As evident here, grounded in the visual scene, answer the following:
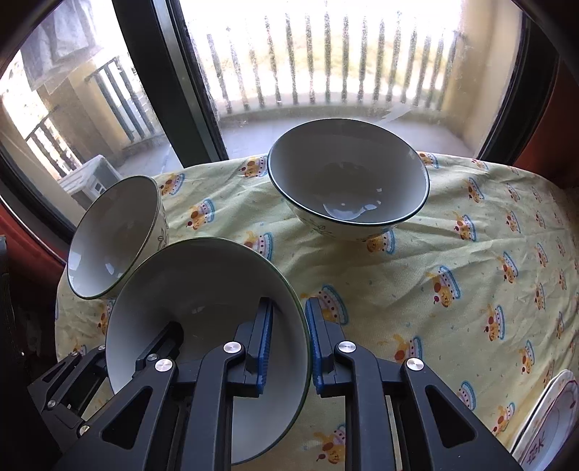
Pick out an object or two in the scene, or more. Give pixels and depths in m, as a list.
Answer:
- wide bowl (347,181): 0.196 m
- counter (470,272): 0.171 m

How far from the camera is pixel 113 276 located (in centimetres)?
16.9

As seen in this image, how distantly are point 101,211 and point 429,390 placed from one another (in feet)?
0.950

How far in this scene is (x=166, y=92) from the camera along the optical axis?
262 millimetres

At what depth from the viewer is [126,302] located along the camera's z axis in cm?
11.4

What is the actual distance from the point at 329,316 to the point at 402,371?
0.105 meters

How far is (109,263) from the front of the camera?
0.174 metres

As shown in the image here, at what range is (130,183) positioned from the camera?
17.7 centimetres

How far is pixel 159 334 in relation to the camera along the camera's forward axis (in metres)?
0.123

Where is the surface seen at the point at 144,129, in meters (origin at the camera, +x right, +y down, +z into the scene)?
(-1.413, -1.172, 1.625)

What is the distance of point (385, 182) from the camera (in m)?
0.180

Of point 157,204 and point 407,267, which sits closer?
point 157,204

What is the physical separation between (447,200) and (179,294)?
0.946 feet

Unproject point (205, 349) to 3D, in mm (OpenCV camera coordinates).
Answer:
(-56, 68, 133)

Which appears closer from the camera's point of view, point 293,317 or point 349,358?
point 349,358

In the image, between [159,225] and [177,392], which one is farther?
[159,225]

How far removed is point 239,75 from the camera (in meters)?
0.326

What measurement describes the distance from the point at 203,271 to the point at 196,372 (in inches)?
2.87
